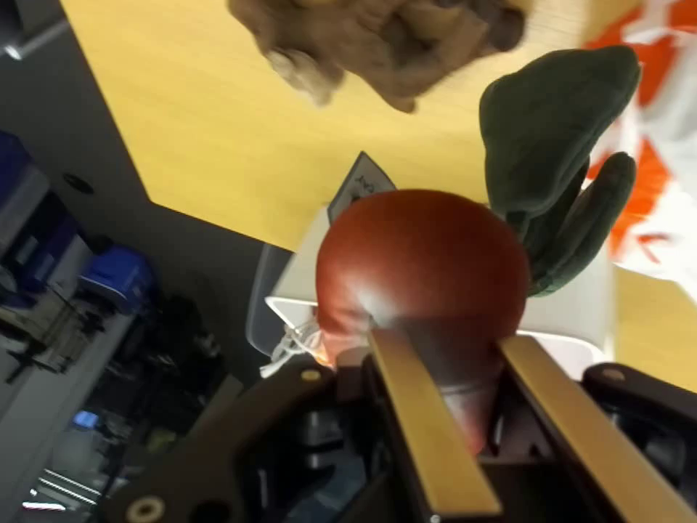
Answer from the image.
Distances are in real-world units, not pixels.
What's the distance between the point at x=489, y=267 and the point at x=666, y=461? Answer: 5.4 cm
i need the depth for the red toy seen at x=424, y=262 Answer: 13.0 cm
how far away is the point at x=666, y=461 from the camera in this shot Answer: 11.1 cm
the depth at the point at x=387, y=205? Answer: 14.3 cm
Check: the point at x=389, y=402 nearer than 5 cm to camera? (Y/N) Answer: N
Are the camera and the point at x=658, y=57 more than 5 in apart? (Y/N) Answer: Y
